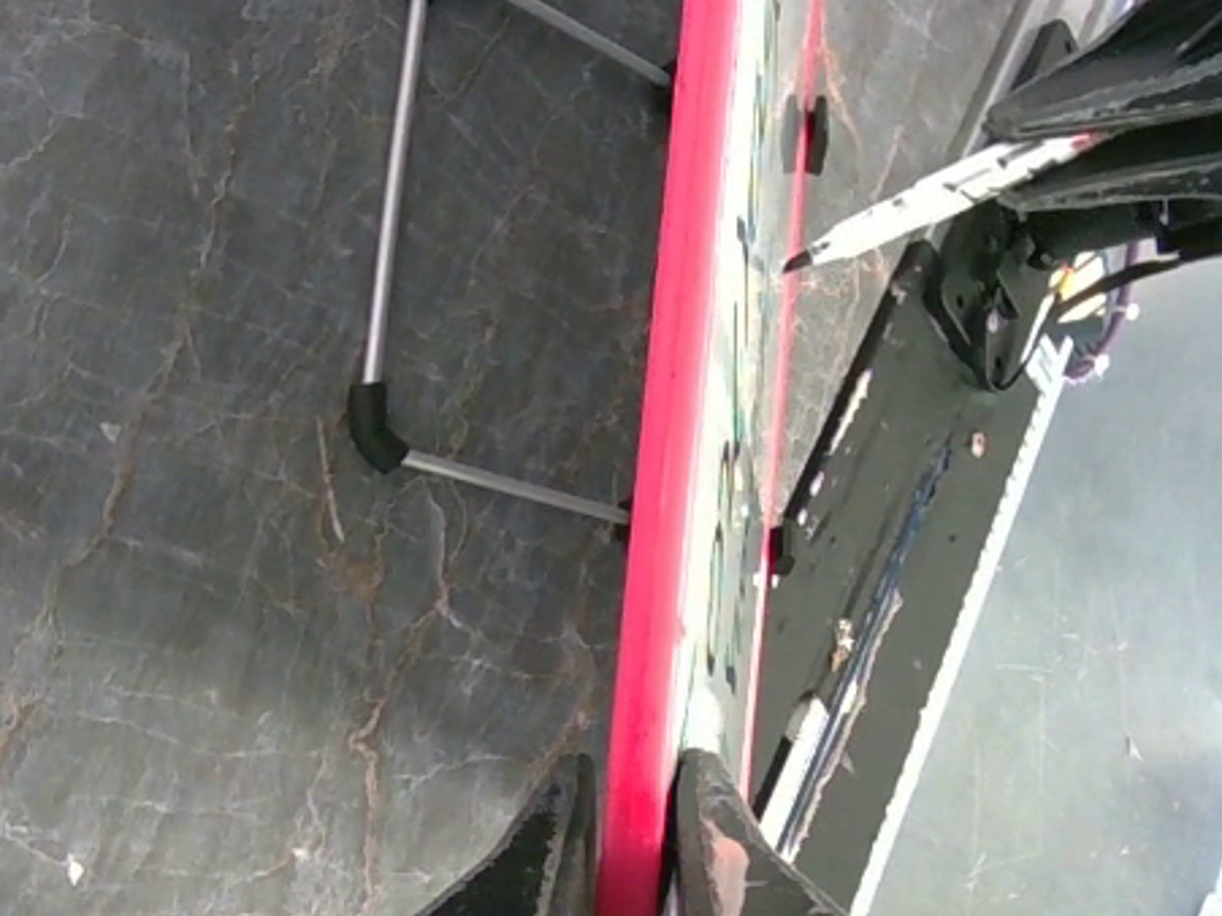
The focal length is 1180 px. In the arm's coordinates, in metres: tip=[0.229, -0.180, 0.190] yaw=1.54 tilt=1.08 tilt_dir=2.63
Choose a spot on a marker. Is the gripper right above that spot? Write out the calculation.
Marker: pixel (998, 166)
Where the gripper would land: (147, 717)
Gap right in the image ≈ 0.130 m
Gap up in the image ≈ 0.123 m
Image right, in the arm's axes = (cos(yaw), sin(yaw)) = (cos(1.54), sin(1.54)) = (0.031, 1.000)
Image up, in the arm's axes = (-sin(yaw), cos(yaw)) = (-1.000, 0.031)
Move = gap right × image right + gap up × image up = 0.130 × (0.031, 1.000) + 0.123 × (-1.000, 0.031) = (-0.119, 0.134) m
Target = tip + move = (0.229, -0.180) + (-0.119, 0.134) = (0.110, -0.046) m
Length of the move = √((-0.119)² + 0.134²) = 0.179 m
Lined up (within 0.02 m)? 0.179 ≥ 0.02, so no
